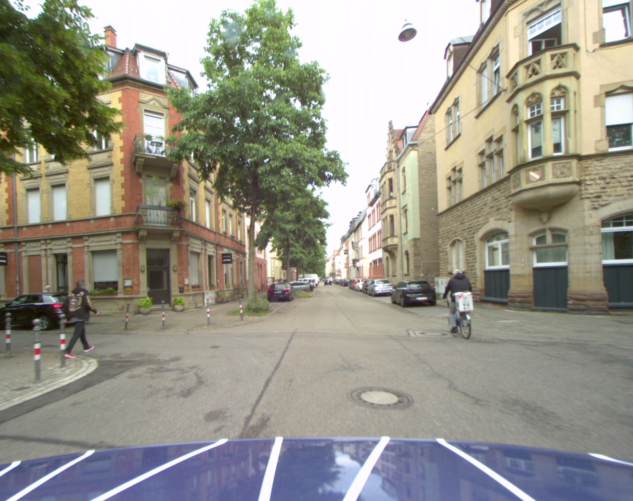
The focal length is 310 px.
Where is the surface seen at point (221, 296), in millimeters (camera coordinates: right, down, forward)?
(-6917, 3305, 21555)

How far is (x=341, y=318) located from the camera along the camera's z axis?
13.0 meters

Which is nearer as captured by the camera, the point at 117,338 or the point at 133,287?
the point at 117,338

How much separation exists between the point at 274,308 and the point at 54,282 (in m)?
12.4

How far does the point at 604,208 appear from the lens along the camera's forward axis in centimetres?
1188

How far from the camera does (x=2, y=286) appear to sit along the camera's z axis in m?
15.9

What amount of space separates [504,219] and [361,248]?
45228 millimetres

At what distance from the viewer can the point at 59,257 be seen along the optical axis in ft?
53.1

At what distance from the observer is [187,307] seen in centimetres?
1634

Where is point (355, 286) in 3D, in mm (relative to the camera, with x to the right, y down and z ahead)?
(4383, 4516, 38847)

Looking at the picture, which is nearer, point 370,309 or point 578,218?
point 578,218

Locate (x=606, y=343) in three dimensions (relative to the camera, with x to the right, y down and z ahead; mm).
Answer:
(7060, 2350, 8531)

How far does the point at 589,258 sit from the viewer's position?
11.8 m

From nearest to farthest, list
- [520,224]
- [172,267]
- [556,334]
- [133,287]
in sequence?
[556,334] < [520,224] < [133,287] < [172,267]

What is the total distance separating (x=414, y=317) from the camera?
45.0 ft

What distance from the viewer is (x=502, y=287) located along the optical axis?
14.6 metres

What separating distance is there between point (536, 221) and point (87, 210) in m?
20.3

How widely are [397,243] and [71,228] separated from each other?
25783 millimetres

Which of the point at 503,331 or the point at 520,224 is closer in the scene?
the point at 503,331

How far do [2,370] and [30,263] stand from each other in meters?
14.3

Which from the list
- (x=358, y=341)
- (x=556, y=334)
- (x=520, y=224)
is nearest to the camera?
(x=358, y=341)

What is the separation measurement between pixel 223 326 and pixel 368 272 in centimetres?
4645

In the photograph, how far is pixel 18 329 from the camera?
12231 millimetres
